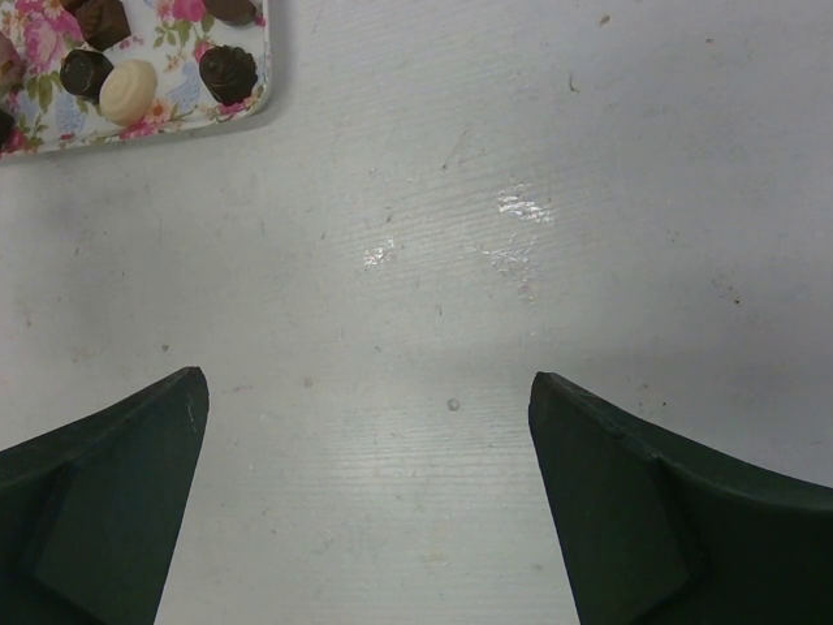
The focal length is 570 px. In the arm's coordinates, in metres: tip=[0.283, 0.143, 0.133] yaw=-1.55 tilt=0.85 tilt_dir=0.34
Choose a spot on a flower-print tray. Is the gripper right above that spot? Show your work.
Flower-print tray: pixel (177, 31)
Going straight down, the gripper lands at: (463, 329)
Gap right in the image ~ -0.159 m
Gap up in the image ~ 0.158 m
Image right, in the arm's axes = (cos(yaw), sin(yaw)) = (cos(-1.55), sin(-1.55)) = (0.021, -1.000)
Image up, in the arm's axes = (-sin(yaw), cos(yaw)) = (1.000, 0.021)
Move = gap right * image right + gap up * image up = -0.159 * (0.021, -1.000) + 0.158 * (1.000, 0.021) = (0.155, 0.162) m
Goal = tip + move = (0.283, 0.143) + (0.155, 0.162) = (0.438, 0.305) m
Length of the move = sqrt(0.155**2 + 0.162**2) = 0.224 m
Lined up (within 0.02 m)? 0.224 >= 0.02, so no
